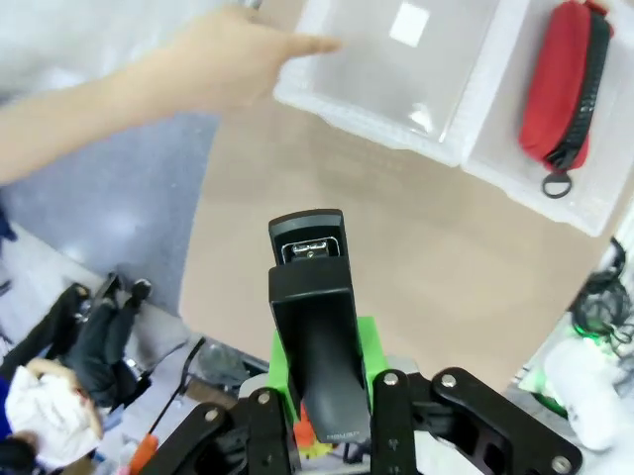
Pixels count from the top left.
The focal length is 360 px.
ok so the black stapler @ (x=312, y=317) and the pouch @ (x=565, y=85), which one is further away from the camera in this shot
the pouch

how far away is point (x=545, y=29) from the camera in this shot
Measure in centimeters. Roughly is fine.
34 centimeters

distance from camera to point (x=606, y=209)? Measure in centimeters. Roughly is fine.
32 centimeters

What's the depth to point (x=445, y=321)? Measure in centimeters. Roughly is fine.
50 centimeters

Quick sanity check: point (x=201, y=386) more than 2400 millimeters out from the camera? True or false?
false

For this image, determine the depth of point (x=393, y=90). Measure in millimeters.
402 millimeters

